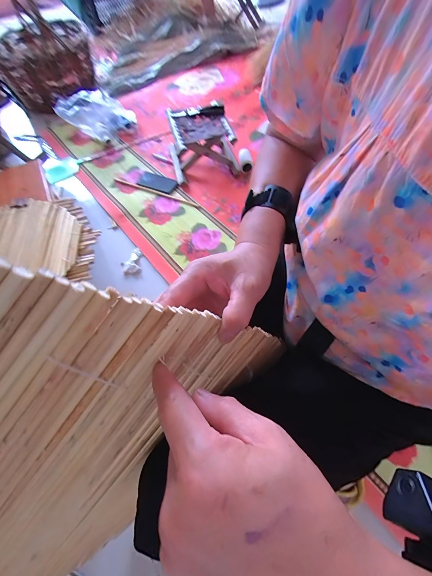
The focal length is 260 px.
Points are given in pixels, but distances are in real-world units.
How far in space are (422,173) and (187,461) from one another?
0.683ft

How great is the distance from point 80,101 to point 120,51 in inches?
27.87

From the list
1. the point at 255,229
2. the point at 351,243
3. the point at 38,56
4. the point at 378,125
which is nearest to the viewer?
the point at 378,125

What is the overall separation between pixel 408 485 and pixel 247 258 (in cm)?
18.9

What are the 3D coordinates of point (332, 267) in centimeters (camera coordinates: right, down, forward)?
(11.4, -2.0, 25.1)

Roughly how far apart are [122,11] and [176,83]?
697mm

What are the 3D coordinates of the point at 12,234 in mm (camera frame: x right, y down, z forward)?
(-468, -124, 592)

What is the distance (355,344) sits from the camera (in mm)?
267

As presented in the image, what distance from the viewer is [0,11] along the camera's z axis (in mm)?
1534

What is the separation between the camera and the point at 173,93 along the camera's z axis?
4.283 ft

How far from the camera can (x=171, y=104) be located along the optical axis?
1303mm

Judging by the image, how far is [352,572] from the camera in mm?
101

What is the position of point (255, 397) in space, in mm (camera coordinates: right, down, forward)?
(49, 139, 326)

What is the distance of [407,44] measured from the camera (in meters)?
0.154

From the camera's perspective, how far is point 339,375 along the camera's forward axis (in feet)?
1.071

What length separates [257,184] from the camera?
12.90 inches

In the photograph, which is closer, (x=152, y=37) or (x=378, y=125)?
(x=378, y=125)

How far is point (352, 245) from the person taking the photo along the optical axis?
0.226m

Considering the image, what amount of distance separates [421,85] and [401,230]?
0.087 m

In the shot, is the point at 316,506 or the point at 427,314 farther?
the point at 427,314

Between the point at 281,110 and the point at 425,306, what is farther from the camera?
the point at 281,110

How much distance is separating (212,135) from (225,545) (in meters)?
1.058

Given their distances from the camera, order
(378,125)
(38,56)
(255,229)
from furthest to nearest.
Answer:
(38,56) → (255,229) → (378,125)
